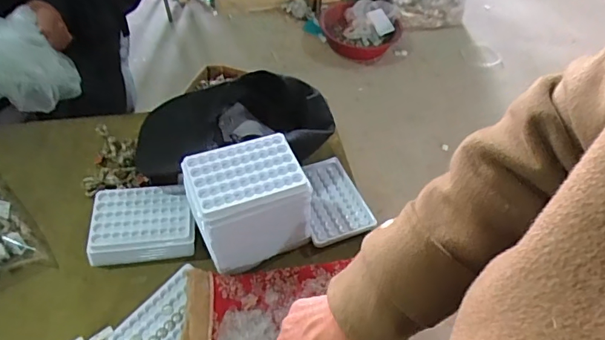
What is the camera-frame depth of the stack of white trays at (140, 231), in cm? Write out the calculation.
Opposite edges: (89, 225), (195, 225)
True size across the line of sight ≈ 13.7 cm
Size in the image = 195 − 89 = 106 px
Focal length ≈ 470 px
Distance = focal length × true size / size in the image = 470 × 13.7 / 106 = 60.7 cm
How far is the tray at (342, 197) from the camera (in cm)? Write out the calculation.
Opposite edges: (319, 161), (347, 238)
True size across the line of sight ≈ 11.8 cm
Size in the image = √((347 − 319)² + (238 − 161)²) = 82 px
Distance = focal length × true size / size in the image = 470 × 11.8 / 82 = 67.6 cm
